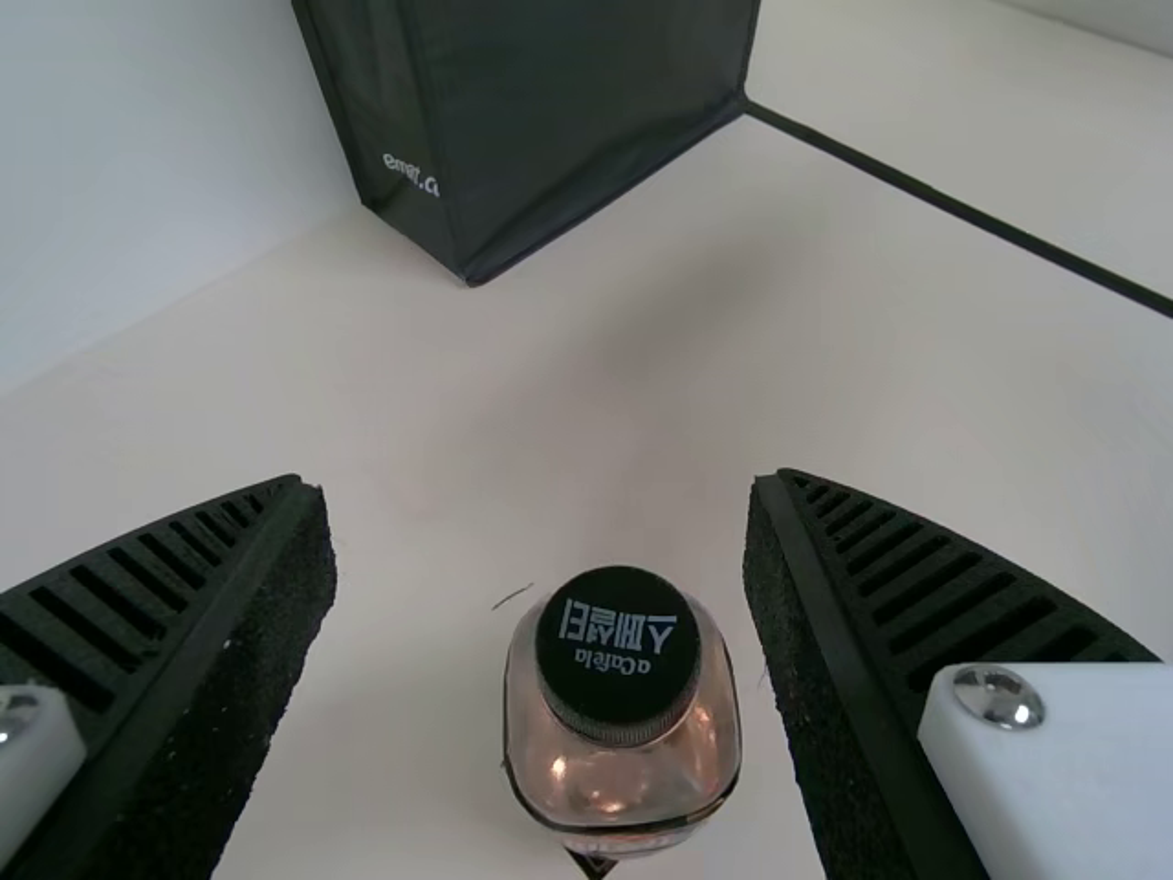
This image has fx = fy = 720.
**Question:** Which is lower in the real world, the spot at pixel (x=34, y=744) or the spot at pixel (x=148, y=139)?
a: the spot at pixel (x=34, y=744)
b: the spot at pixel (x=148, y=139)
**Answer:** b

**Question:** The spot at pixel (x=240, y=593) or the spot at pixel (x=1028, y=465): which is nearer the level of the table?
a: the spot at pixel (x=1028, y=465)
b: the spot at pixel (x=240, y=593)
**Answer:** a

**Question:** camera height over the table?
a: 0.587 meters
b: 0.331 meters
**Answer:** b

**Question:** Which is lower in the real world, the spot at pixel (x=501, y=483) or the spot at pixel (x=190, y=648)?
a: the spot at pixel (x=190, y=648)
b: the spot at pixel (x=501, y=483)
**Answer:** b

